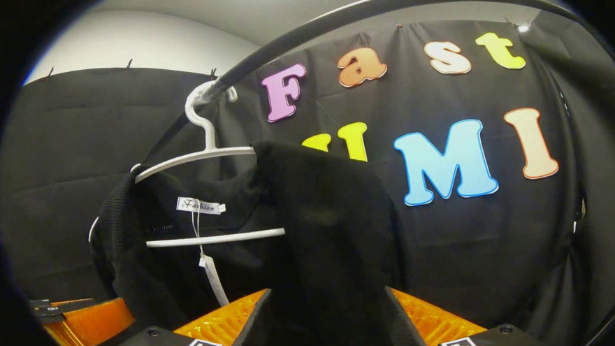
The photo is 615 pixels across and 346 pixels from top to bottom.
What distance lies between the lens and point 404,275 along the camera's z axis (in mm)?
227

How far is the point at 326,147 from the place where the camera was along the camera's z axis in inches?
36.41

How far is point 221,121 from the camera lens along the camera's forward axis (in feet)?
4.245

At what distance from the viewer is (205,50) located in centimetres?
202.9

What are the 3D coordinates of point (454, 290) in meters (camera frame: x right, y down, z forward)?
(0.495, 0.440, 0.537)

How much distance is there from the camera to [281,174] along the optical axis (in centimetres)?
20.5

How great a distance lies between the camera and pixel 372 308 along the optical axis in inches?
7.45

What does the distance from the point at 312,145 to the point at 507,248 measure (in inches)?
35.11

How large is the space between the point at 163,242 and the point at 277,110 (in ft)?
3.353

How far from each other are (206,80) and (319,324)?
1587 millimetres

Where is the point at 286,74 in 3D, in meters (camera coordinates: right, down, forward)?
(-0.124, -0.620, 1.128)

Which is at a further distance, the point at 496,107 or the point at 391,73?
the point at 391,73

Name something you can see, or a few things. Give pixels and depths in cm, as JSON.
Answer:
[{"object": "sewn neck label", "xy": [199, 206], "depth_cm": 21.1}]

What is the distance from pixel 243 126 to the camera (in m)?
1.219

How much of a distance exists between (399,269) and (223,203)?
0.215 metres

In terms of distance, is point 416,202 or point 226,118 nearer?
point 416,202

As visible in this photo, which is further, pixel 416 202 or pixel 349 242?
pixel 416 202

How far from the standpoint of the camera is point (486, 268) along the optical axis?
0.501 meters
